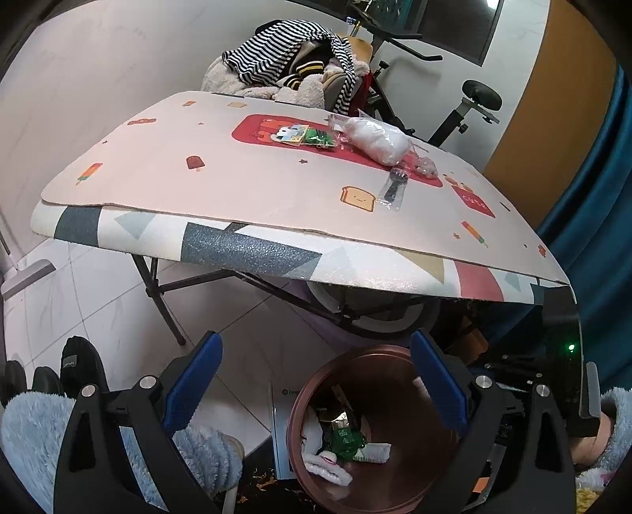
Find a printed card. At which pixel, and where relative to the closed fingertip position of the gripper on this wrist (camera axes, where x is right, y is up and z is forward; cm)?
(290, 133), offset (-3.8, 24.4, 22.2)

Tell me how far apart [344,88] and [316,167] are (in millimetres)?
640

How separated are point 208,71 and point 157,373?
113.4 centimetres

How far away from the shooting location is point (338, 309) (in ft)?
1.657

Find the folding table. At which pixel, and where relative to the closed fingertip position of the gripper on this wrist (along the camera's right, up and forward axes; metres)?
(245, 249), offset (-0.056, 0.045, 0.061)

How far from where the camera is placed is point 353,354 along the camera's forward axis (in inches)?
12.31

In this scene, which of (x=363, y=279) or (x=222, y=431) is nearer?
(x=363, y=279)

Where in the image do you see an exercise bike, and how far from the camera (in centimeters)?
[470, 103], 75.5 centimeters

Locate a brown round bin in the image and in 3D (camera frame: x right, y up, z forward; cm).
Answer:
[379,356], at (9.6, -13.8, 33.2)

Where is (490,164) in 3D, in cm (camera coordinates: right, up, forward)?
(60.9, 33.9, 62.8)

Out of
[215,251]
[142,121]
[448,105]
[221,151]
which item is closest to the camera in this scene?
[215,251]

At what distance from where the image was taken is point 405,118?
122.4 centimetres

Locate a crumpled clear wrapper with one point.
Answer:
[424, 166]

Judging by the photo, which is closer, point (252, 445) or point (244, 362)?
point (252, 445)

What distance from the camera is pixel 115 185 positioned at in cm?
19.8

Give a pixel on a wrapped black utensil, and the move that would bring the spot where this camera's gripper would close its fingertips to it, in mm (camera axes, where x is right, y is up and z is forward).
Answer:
(393, 190), offset (108, 134, 180)

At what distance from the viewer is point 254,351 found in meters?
0.613

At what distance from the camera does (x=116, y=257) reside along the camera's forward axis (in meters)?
0.668

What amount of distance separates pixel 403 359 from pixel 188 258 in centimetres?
31.9

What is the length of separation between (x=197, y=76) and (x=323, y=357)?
48.73 inches

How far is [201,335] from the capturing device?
60.0cm

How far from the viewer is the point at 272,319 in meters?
0.692

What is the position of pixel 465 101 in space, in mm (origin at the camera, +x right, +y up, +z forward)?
(691, 733, 763)
